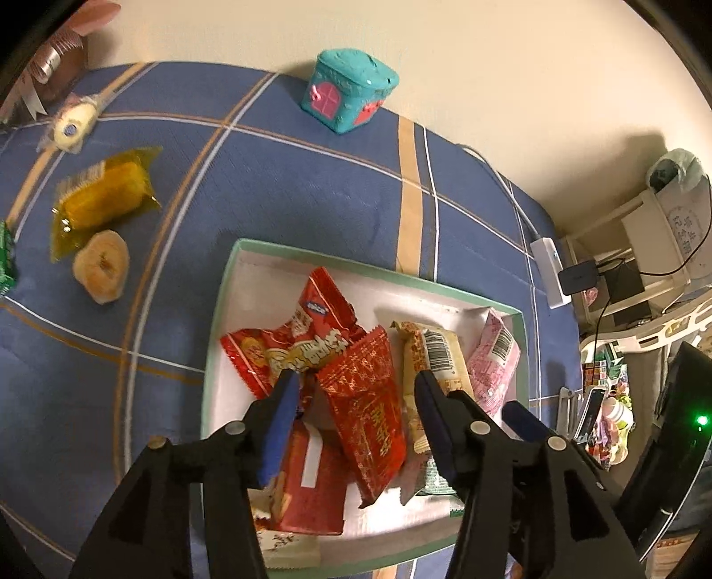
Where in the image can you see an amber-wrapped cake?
(103,201)

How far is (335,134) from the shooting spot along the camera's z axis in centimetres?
26.9

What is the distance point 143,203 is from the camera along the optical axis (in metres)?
0.16

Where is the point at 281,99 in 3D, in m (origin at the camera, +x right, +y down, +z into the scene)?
(-0.090, -0.251, 0.255)

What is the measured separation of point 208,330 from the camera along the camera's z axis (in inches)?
6.63

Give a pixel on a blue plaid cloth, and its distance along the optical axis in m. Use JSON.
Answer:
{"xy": [289, 187], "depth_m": 0.223}

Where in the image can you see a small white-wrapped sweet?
(71,127)

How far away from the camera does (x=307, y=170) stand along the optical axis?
9.26 inches

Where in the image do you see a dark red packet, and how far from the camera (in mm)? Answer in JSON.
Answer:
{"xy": [370, 410], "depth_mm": 151}

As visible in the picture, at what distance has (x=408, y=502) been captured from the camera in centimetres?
18.7

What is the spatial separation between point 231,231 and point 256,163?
7.7 centimetres

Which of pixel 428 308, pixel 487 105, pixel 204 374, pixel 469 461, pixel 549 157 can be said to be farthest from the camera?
pixel 549 157

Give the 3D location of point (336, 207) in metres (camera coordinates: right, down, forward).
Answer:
(-0.016, -0.089, 0.236)

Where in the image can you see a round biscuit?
(103,267)

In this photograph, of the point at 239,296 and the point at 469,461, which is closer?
the point at 469,461

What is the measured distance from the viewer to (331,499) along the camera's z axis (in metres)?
0.13

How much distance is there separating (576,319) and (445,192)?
38.2 centimetres

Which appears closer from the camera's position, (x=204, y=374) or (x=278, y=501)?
(x=278, y=501)

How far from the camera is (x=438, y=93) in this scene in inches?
11.71

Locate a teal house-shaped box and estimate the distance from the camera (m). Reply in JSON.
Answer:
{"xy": [347, 91], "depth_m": 0.217}

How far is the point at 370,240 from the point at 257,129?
168 mm

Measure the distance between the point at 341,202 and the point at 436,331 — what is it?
14.2cm

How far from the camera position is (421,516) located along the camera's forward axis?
0.613 ft
